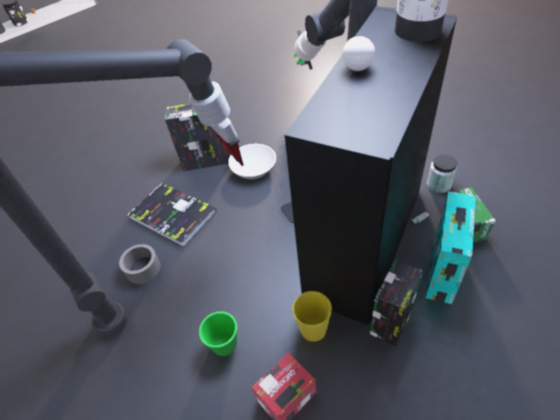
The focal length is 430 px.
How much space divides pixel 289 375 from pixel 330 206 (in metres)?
0.356

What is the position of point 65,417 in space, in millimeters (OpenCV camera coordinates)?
(-455, 440, 910)

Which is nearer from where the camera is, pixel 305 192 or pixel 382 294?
pixel 305 192

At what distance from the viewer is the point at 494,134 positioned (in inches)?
53.92

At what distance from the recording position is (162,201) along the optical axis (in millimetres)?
1282

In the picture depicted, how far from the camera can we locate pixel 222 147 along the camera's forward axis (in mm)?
1341

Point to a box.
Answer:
(284, 388)

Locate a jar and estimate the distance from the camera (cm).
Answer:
[442,173], 117.1 cm

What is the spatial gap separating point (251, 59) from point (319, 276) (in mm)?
1207

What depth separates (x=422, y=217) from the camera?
3.810 feet

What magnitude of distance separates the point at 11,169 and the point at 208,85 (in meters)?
1.058

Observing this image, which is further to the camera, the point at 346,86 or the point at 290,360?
the point at 290,360

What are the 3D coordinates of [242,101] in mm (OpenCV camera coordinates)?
(-140, -411, 1621)

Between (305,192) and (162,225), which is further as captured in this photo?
(162,225)

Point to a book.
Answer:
(172,213)

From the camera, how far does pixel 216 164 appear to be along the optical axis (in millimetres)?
1387

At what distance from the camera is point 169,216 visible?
1.240 metres

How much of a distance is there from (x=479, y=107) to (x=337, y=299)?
0.929m

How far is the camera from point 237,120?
60.79 inches

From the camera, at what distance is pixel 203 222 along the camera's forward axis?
122.7 cm

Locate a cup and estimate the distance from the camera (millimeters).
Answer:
(220, 332), 998 millimeters
